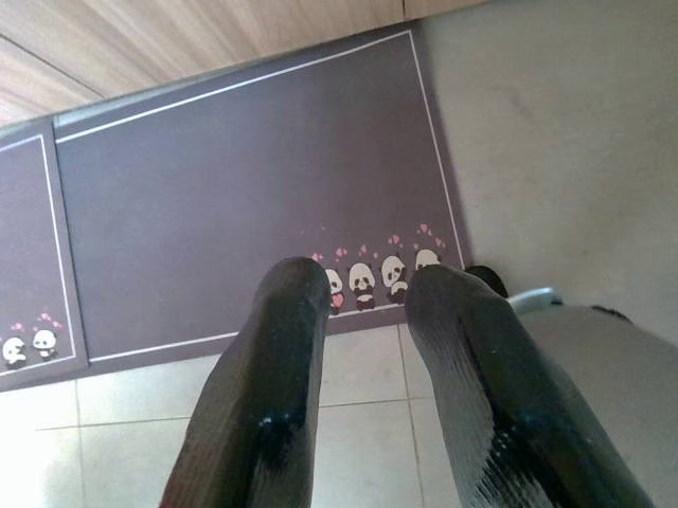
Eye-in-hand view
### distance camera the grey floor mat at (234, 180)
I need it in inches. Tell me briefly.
The depth of the grey floor mat at (234, 180) is 30 inches.

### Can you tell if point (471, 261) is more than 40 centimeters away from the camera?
Yes

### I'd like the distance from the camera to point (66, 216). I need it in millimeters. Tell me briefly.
The estimated depth of point (66, 216) from the camera is 826 millimeters.

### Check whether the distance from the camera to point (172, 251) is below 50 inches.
Yes

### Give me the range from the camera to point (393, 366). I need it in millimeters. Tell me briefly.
Point (393, 366) has a depth from the camera of 682 millimeters.

